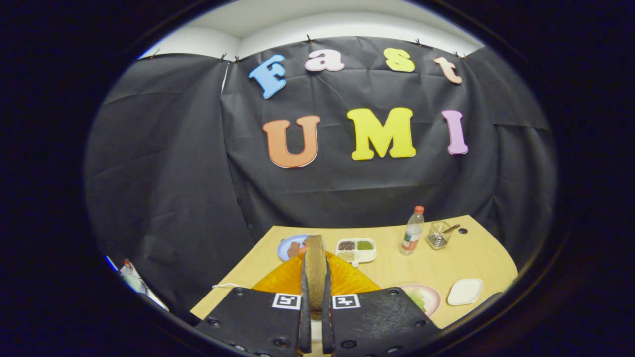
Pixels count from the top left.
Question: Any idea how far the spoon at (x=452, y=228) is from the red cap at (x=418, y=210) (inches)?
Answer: Between the spoon at (x=452, y=228) and the red cap at (x=418, y=210), the distance is 7.5 inches.

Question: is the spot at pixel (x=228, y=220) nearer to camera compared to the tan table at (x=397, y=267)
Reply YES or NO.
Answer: NO

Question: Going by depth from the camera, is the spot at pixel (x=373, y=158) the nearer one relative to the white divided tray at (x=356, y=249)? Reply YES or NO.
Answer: NO

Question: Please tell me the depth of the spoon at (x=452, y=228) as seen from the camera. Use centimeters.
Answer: In this image, the depth of the spoon at (x=452, y=228) is roughly 41.7 centimeters.

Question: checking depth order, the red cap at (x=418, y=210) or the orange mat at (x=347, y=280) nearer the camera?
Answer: Comparing how far the red cap at (x=418, y=210) and the orange mat at (x=347, y=280) are from the camera, the nearer is the orange mat.

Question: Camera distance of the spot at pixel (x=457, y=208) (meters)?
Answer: Looking through the camera, the spot at pixel (x=457, y=208) is about 0.763 meters away.

